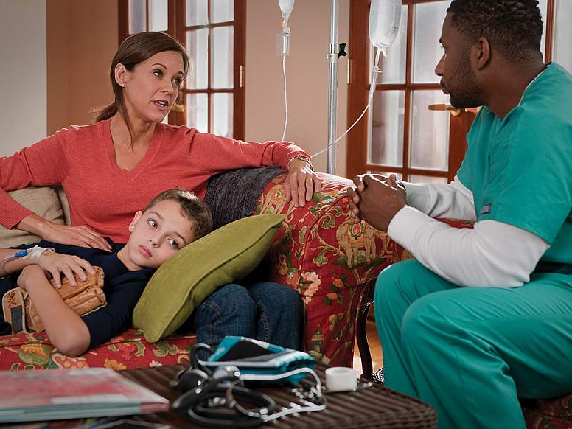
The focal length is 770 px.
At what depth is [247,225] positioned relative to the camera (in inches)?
76.8

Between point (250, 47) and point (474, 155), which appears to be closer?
point (474, 155)

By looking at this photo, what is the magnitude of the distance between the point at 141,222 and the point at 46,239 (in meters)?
0.36

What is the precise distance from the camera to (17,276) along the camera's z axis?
2.09 meters

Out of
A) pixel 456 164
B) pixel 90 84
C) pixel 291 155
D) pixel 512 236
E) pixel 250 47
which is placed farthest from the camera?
pixel 90 84

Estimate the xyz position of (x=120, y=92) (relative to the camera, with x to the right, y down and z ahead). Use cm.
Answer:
(-53, -39, 247)

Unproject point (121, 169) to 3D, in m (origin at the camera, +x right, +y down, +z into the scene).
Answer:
(-0.51, -0.14, 2.37)

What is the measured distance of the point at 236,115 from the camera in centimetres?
464

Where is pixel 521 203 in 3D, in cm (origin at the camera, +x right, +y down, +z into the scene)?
(44, -2, 142)

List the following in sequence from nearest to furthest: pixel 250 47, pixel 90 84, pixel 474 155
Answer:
pixel 474 155 < pixel 250 47 < pixel 90 84

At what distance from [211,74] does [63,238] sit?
9.56ft

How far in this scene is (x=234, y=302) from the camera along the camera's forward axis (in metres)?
1.83

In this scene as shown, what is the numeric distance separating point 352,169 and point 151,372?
8.76 ft

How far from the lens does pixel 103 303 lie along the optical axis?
188 centimetres

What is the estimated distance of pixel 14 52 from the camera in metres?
4.11

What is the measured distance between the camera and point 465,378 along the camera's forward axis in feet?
4.74

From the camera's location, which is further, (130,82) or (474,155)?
(130,82)

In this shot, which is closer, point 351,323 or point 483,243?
point 483,243

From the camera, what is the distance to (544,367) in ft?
4.90

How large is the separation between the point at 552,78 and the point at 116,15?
467 centimetres

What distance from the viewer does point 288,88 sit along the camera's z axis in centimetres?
421

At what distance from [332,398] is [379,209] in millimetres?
613

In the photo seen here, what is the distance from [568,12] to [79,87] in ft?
13.7
